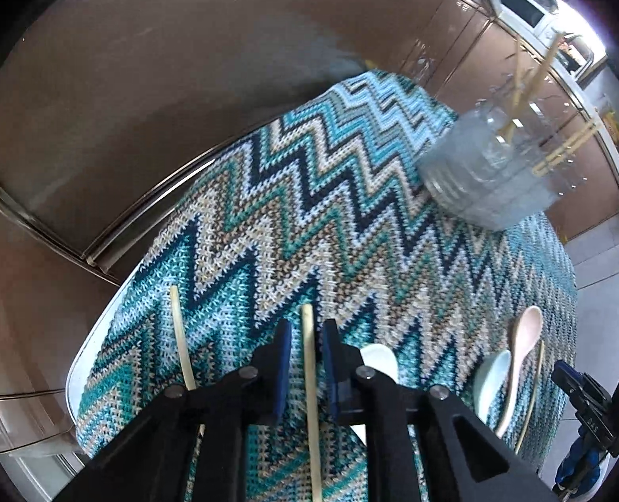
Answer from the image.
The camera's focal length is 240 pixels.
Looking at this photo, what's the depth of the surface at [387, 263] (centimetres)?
Approximately 16 centimetres.
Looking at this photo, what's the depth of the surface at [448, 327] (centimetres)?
Approximately 16 centimetres.
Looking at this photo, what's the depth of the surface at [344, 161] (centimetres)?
Approximately 19 centimetres.
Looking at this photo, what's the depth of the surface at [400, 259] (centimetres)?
Approximately 17 centimetres.
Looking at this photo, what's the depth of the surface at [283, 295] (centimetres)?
Approximately 14 centimetres.
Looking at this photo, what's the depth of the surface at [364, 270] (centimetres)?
Approximately 16 centimetres.
